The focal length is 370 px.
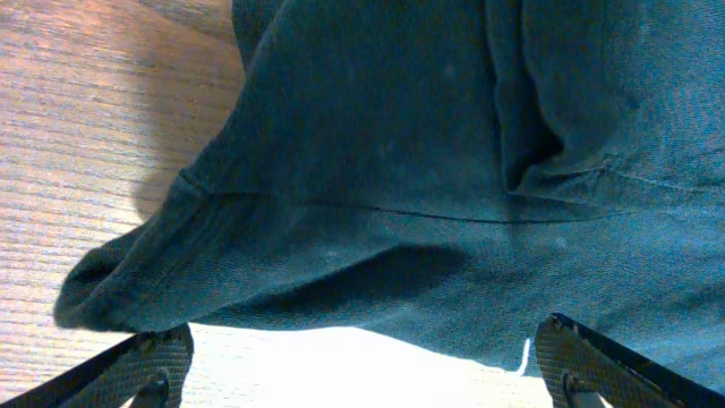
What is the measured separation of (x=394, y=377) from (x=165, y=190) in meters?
0.104

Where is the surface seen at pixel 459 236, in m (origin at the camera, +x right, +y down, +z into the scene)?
(0.031, 0.010, 0.120)

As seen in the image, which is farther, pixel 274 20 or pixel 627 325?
pixel 627 325

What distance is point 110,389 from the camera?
0.065 meters

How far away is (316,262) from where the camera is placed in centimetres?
11.4

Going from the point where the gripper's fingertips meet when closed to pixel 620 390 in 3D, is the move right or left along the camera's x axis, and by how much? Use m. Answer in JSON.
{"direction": "right", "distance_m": 0.047}

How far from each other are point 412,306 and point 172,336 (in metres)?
0.073

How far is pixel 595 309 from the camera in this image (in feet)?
0.453

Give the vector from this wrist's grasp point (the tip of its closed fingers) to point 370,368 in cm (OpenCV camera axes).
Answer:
(0.3, 2.8, 4.2)

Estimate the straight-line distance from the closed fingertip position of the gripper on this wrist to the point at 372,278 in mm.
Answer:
27

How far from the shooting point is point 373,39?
9.6 centimetres

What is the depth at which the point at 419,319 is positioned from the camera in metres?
0.129

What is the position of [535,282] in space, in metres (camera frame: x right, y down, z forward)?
(0.060, 0.028, 0.130)

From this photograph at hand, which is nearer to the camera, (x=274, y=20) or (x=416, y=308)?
(x=274, y=20)

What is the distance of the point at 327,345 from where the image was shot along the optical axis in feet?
0.432

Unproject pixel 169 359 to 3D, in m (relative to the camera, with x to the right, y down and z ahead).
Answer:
(-0.045, 0.036, 0.084)

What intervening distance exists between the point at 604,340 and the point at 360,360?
8.2 centimetres

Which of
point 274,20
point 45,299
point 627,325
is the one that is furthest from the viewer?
point 627,325

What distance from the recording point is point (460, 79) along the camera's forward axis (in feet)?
0.335

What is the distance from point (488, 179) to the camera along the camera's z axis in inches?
4.46

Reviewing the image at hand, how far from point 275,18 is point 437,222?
7.4 centimetres

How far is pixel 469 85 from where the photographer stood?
10.3cm

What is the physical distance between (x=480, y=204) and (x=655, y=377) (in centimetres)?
6.1

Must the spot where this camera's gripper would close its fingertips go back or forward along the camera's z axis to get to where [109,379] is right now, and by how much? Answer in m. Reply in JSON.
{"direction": "back", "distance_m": 0.031}

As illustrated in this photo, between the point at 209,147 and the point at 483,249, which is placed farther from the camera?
the point at 483,249

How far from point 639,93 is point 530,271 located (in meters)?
0.064

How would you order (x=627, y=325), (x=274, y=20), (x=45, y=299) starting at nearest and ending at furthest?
(x=274, y=20)
(x=45, y=299)
(x=627, y=325)
